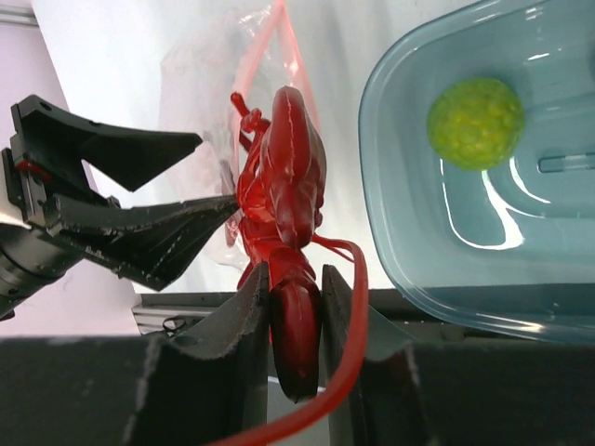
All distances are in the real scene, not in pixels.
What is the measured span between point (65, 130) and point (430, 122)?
0.956 feet

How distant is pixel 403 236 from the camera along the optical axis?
422 millimetres

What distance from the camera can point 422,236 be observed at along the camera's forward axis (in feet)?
1.334

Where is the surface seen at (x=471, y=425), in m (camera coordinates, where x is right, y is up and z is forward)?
(0.017, -0.020, 0.035)

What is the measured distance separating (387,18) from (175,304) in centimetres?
69.6

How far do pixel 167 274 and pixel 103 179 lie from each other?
690 mm

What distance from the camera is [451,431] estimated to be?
35mm

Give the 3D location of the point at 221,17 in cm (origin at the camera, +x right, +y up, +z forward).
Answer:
(-10.4, 28.0, 49.6)

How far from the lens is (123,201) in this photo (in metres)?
0.810

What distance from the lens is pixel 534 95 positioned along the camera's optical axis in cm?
30.6

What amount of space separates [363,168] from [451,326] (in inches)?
8.45

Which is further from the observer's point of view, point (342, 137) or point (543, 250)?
point (342, 137)

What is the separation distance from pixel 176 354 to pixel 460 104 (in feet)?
1.020

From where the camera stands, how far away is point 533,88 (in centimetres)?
30.5

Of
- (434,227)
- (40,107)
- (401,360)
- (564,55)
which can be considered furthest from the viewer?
(434,227)

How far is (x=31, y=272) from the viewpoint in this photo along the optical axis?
0.813 ft

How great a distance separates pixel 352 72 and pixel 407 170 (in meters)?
0.124

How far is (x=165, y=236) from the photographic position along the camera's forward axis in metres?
0.252

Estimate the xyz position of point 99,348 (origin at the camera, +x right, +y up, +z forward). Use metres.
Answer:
(-0.021, -0.014, 0.039)

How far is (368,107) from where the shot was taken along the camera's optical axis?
327mm

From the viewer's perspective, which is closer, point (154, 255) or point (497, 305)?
point (154, 255)

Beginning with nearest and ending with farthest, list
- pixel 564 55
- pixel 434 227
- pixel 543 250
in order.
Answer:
1. pixel 564 55
2. pixel 543 250
3. pixel 434 227

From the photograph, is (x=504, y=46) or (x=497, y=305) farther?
(x=497, y=305)
